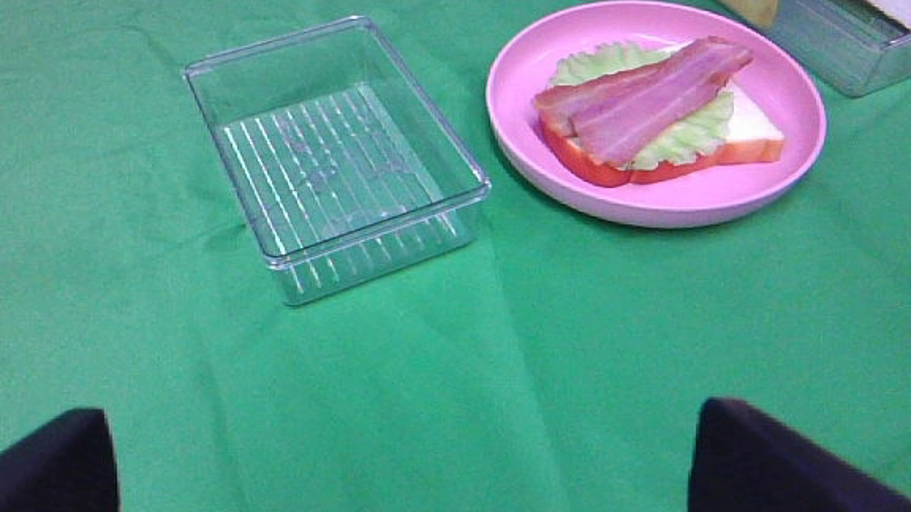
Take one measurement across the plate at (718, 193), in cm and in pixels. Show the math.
True size ≈ 20.6 cm
Edges: (489, 113), (824, 113)
Size in pixels = 824 - 489 = 335 px
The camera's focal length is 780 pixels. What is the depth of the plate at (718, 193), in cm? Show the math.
Distance from the camera = focal length * true size / size in pixels = 780 * 20.6 / 335 = 48.0 cm
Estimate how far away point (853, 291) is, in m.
0.44
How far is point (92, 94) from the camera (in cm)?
57.4
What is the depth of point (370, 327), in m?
0.43
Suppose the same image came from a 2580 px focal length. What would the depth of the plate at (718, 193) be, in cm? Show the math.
Distance from the camera = focal length * true size / size in pixels = 2580 * 20.6 / 335 = 158.7 cm
